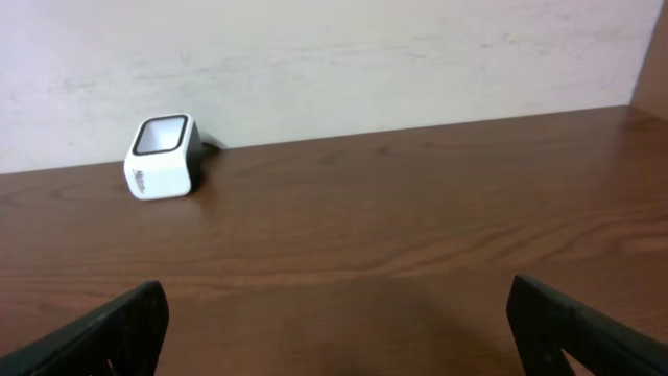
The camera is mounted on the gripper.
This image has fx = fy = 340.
[request] 900 millimetres — is point 637,26 closer than that to the camera? Answer yes or no.
[reply] yes
[request] From this vantage point, how far off is point 296,226? Reply in plain English.
[reply] Point 296,226 sits about 401 millimetres away.
[request] Point 196,330 or point 124,309: which one is nearer the camera? Reply in plain English.
[reply] Point 124,309, by the look of it.
[request] how far away is point 405,175 from the camera in this shot
Reply in plain English.
[reply] Its depth is about 473 millimetres.
[request] How far from the camera would you say point 151,226 is? Reply in plain English.
[reply] I'd estimate 434 millimetres.
[request] How far away from the viewer does point 108,49 sit? Reply in plain English.
[reply] Maybe 525 millimetres.
